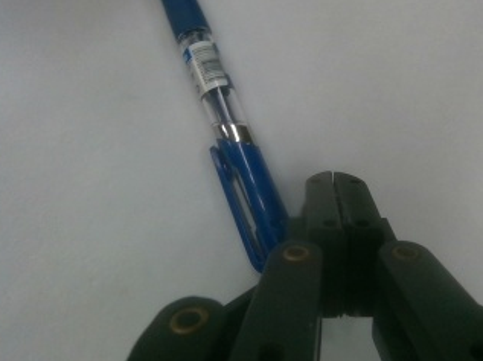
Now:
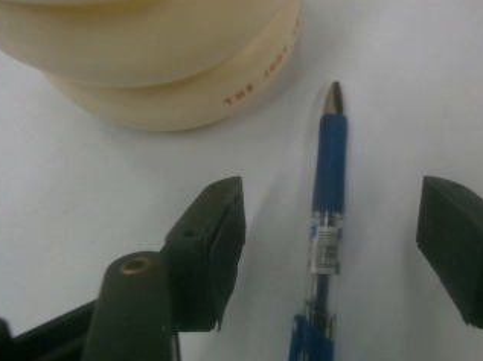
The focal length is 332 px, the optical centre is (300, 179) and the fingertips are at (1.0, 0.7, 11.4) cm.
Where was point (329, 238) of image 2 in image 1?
[207, 52]
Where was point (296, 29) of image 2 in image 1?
out of view
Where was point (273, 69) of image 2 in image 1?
out of view
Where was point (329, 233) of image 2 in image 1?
[204, 48]
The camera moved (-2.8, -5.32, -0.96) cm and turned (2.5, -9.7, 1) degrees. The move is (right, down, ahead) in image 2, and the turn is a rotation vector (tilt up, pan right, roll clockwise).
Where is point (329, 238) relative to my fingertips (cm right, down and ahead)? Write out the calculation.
Match in image 1: (207, 52)
Lens distortion: small
Without the rotation = (207, 52) rotated by (-2.5, 9.7, -1) degrees = (264, 73)
Parallax in y = 73 - 238 = -165 px
Pixels from centre = 73 - 179 = -106 px
Depth = (focal length * move down - pixels from centre * move ahead) / parallax = (332 * (-5.32) - (-106) * (-0.96)) / (-165) = (-1766.24 - 101.76) / (-165) = -1868 / (-165) = 11.3 cm
Right of the camera = (x - centre x) * depth / focal length = (329 - 300) * 11.3 / 332 = 1.0 cm
Down from the camera = (y - centre y) * depth / focal length = (238 - 179) * 11.3 / 332 = 2.0 cm
From the fingertips = (right, down, depth) - fingertips = (1.0, 2.0, 11.3) - (1.0, 0.7, 11.4) = (0.0, 1.3, -0.1) cm
Would closing now pinch that exact spot? maybe
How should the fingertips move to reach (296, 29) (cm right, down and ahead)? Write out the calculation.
Match in image 1: out of view, so can't triangulate
Estimated depth ~ 12.8 cm
Right of the camera = (x - centre x) * depth / focal length = (296 - 300) * 12.8 / 332 = -0.2 cm
Down from the camera = (y - centre y) * depth / focal length = (29 - 179) * 12.8 / 332 = -5.8 cm
From the fingertips = (right, down, depth) - fingertips = (-0.2, -5.8, 12.8) - (1.0, 0.7, 11.4) = (-1.2, -6.5, 1.4) cm
Would closing now pinch that exact spot? no
